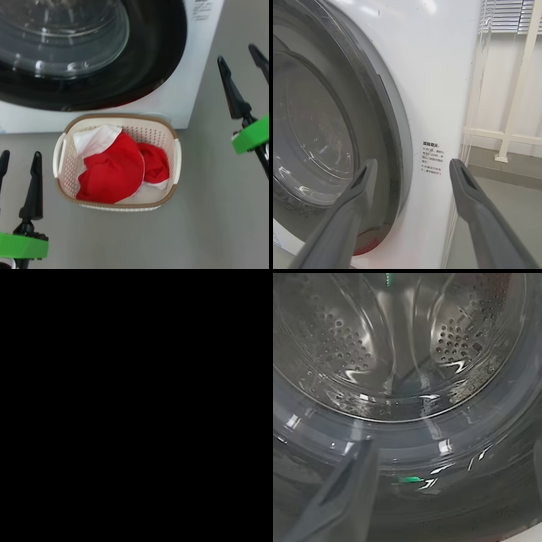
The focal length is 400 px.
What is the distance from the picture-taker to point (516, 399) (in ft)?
1.260

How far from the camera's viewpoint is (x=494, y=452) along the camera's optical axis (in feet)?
1.269

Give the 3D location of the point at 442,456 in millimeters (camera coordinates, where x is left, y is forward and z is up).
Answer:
(-37, 407, -51)

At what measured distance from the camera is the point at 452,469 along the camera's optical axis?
39.8 centimetres

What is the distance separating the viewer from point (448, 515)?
0.394 m

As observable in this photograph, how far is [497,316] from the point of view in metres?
0.355

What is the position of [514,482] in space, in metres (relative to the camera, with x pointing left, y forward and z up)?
(-0.104, 0.378, -0.074)

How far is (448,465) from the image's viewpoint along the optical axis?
0.400 m

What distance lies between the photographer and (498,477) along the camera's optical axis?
1.256 feet

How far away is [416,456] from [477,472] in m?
0.065

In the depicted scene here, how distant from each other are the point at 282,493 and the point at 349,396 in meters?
0.110

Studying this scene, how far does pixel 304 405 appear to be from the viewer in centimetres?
40.4

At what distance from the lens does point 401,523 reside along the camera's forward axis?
1.308 feet

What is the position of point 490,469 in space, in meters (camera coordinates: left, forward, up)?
(-0.083, 0.386, -0.061)

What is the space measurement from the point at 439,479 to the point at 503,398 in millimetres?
104
